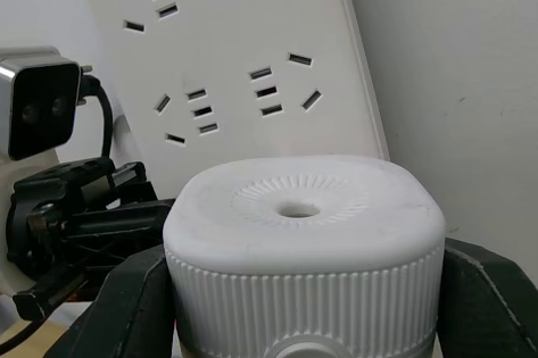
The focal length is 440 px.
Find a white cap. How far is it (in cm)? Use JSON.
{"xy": [304, 260], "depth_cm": 7.4}
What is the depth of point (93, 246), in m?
0.185
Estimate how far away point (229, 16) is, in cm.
13.9
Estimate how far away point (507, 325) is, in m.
0.067
